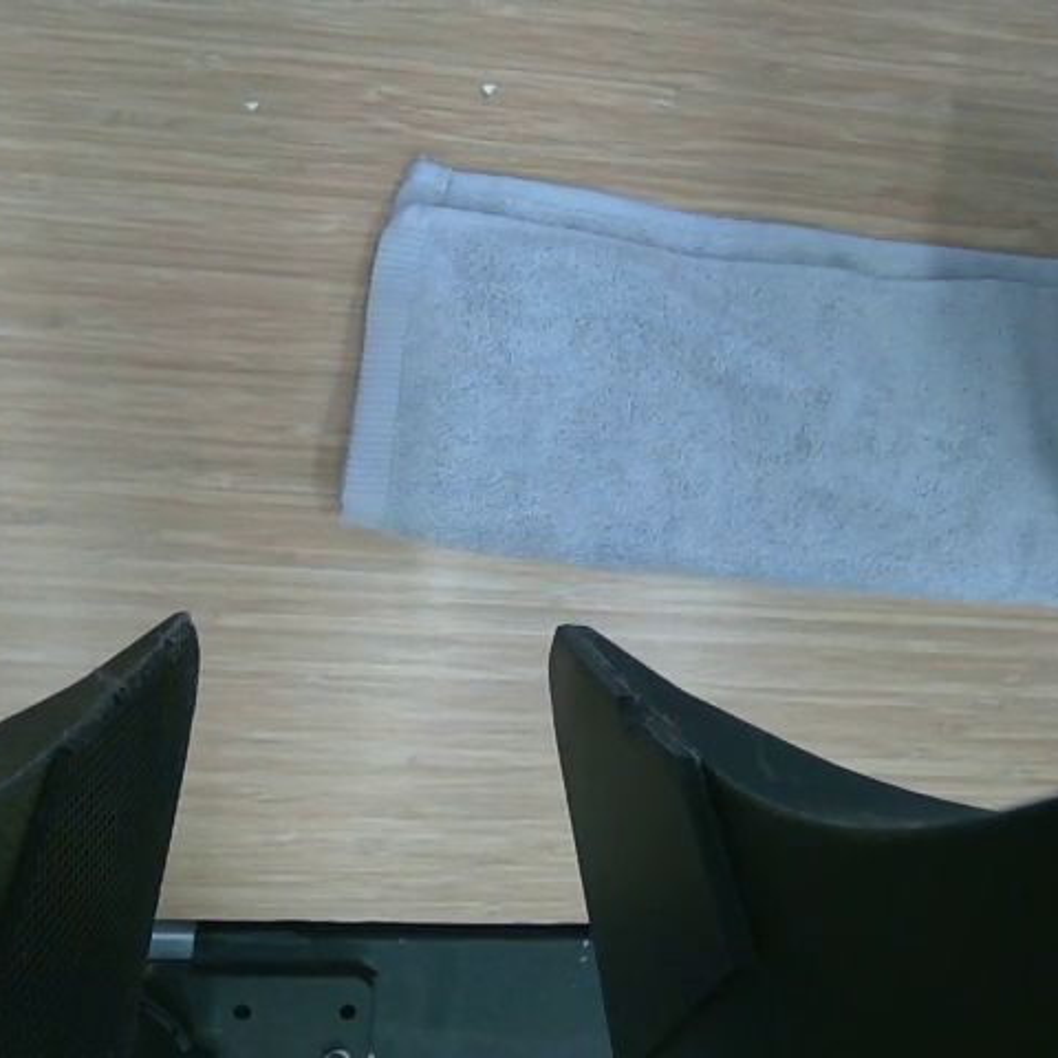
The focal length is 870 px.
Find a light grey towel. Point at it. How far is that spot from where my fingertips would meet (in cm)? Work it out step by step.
Where the fingertips would meet: at (381, 640), depth ≈ 14.9 cm
Light grey towel: at (607, 380), depth ≈ 31.6 cm
Forward = object depth - fingertip depth = 31.6 - 14.9 = 16.7 cm
Right of the fingertips ≈ 7.9 cm
Down from the fingertips ≈ -7.4 cm
Distance = √(forward² + right² + down²) = √(16.7² + 7.9² + (-7.4)²) = 19.9 cm
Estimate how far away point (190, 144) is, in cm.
29.3
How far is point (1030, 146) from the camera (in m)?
0.32
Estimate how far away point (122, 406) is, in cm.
30.3
